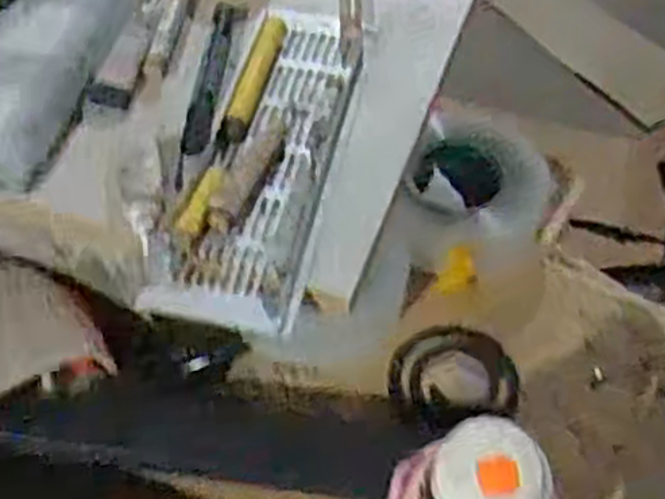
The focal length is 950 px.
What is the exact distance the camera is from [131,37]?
586 millimetres

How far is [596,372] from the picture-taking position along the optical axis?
689 mm

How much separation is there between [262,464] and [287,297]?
18.4cm

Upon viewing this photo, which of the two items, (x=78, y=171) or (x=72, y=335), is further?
(x=72, y=335)

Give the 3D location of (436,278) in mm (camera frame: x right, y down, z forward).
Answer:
(79, 22, 731)

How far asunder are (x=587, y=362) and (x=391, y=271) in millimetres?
155

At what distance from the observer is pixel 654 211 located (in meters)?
1.508

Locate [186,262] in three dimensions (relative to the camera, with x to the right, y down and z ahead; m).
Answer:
(-0.076, 0.007, 0.492)

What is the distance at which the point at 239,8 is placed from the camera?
0.612 m

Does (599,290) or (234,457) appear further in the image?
(599,290)

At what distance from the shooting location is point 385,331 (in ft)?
2.340

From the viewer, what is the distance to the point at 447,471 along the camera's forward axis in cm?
45.8

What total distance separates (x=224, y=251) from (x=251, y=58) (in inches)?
5.91

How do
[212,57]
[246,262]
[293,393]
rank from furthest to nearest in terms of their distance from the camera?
[293,393], [212,57], [246,262]

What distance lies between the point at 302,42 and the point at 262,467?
0.273m

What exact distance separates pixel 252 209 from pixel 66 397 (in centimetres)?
19.8

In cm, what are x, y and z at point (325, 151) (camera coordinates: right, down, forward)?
(-0.4, -5.6, 54.6)

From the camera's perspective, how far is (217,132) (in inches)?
21.33

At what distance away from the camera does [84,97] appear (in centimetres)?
55.6

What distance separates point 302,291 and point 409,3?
0.260 m

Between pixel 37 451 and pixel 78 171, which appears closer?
pixel 78 171

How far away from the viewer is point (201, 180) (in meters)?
0.515

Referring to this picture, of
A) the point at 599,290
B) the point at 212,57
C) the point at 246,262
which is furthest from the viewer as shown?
the point at 599,290
